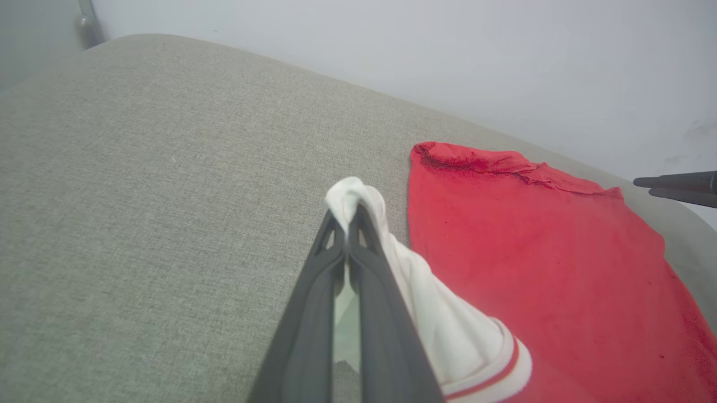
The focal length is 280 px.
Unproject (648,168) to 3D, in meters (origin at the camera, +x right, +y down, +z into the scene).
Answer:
(0.745, -0.062, 0.652)

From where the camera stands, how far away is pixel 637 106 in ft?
1.823

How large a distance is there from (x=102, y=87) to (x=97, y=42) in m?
0.519

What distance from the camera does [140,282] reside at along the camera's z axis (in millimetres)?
155

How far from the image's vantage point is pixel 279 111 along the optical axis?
295 millimetres

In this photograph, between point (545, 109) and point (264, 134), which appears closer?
point (264, 134)

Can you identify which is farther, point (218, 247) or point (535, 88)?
point (535, 88)

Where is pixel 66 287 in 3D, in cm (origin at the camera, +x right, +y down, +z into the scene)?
(-16.1, 5.3, 14.4)

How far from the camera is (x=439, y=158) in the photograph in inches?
11.02

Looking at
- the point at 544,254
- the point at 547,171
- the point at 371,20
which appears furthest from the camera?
the point at 371,20

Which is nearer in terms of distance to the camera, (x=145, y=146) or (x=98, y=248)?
(x=98, y=248)

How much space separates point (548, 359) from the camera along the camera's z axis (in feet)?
0.608

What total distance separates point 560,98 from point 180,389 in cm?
74.5

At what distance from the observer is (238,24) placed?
54.2 centimetres

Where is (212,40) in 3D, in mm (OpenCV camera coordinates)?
(-301, -323, 566)

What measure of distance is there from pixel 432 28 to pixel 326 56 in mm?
213

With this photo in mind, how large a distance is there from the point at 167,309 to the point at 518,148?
46.1 cm

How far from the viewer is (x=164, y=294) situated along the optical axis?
155 millimetres

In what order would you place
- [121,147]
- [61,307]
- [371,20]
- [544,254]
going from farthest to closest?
[371,20] > [544,254] > [121,147] > [61,307]

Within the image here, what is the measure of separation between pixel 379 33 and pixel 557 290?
50.6 centimetres

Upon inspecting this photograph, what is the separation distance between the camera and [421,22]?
19.71 inches

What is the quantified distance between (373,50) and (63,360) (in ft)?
1.928

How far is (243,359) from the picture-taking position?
0.147 m
